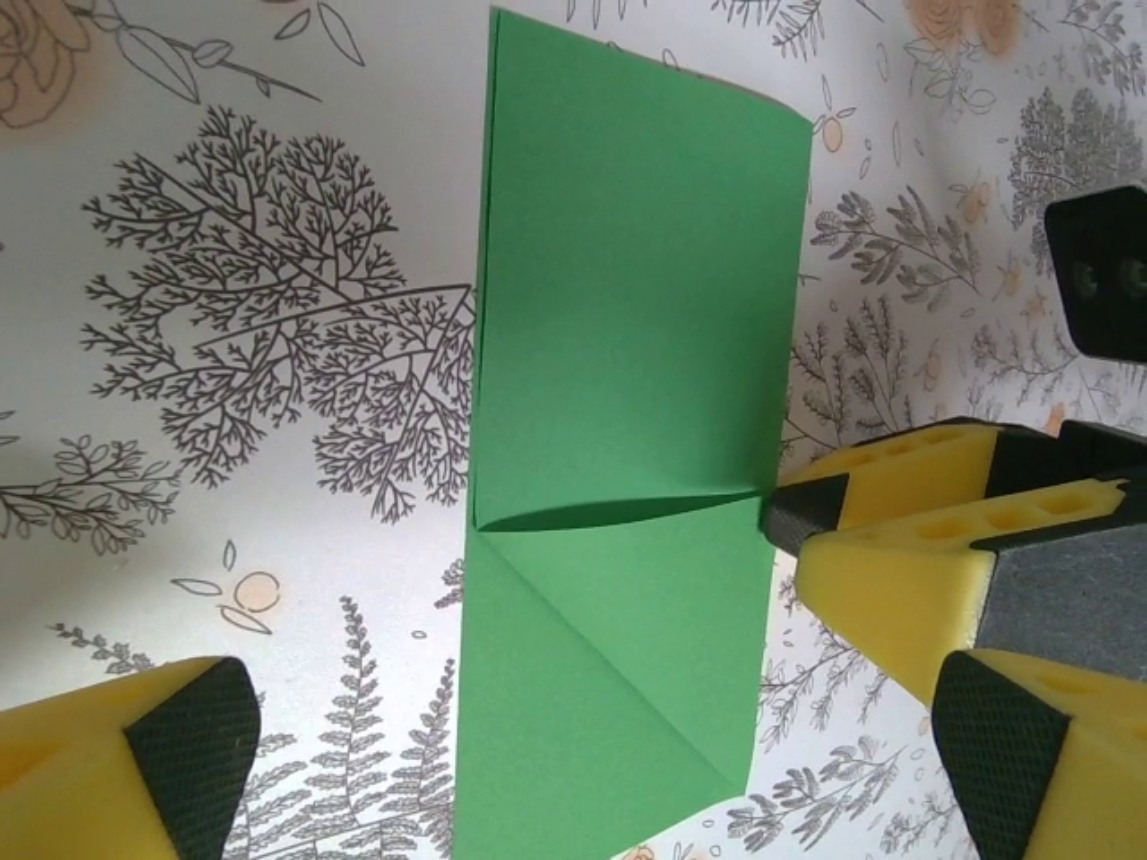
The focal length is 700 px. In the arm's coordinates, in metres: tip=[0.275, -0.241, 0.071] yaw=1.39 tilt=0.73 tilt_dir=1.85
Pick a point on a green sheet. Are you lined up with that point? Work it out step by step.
Green sheet: pixel (642, 214)
Spot straight below the gripper: (410, 574)
Gap right in the image ~ 0.060 m
Gap up in the image ~ 0.073 m
Image right, in the arm's axes = (cos(yaw), sin(yaw)) = (cos(1.39), sin(1.39)) = (0.180, 0.984)
Image up, in the arm's axes = (-sin(yaw), cos(yaw)) = (-0.984, 0.180)
Move = gap right * image right + gap up * image up = 0.060 * (0.180, 0.984) + 0.073 * (-0.984, 0.180) = (-0.061, 0.072) m
Target = tip + move = (0.275, -0.241) + (-0.061, 0.072) = (0.214, -0.169) m
Length of the move = sqrt((-0.061)**2 + 0.072**2) = 0.094 m
Lined up (within 0.02 m)? 0.094 >= 0.02, so no
